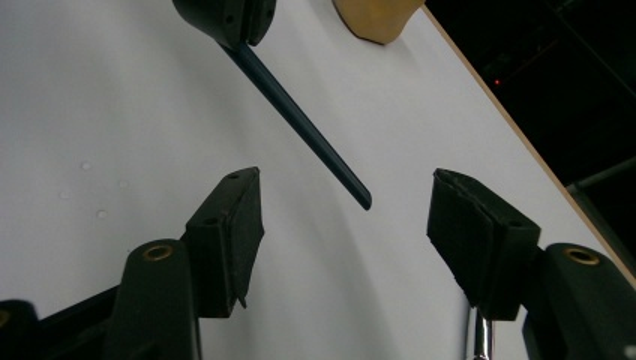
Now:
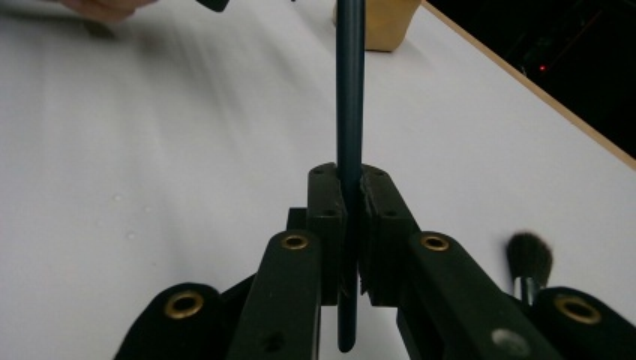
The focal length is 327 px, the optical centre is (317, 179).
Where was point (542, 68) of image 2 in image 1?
[497, 82]
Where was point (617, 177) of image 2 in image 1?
[554, 205]
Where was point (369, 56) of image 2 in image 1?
[363, 45]
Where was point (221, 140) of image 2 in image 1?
[208, 112]
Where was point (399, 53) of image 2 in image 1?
[391, 48]
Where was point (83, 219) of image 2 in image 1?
[40, 187]
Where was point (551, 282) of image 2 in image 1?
hidden
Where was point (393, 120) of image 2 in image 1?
[381, 119]
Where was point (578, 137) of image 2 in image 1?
[530, 162]
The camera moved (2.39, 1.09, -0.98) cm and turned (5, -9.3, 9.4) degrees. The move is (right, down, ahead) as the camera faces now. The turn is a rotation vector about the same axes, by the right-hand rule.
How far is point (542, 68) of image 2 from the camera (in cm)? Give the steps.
In image 1: (497, 82)
Lens distortion: small
Without the rotation = (497, 82) rotated by (-5, 9.3, -9.4) degrees = (549, 69)
Shift in x = 549 − 542 = 7 px, too small to triangulate
Depth by eye ≈ 173.7 cm
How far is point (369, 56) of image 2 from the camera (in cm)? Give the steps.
In image 1: (363, 45)
Lens distortion: small
Without the rotation = (363, 45) rotated by (-5, 9.3, -9.4) degrees = (396, 64)
Shift in x = 396 − 369 = 27 px
Pixels from centre = 396 − 317 = 79 px
Depth = (focal length × move right − pixels from centre × move ahead) ÷ shift = (327 × 2.39 − 79 × (-0.98)) ÷ 27 = (781.53 − (-77.42)) ÷ 27 = 858.95 ÷ 27 = 31.8 cm
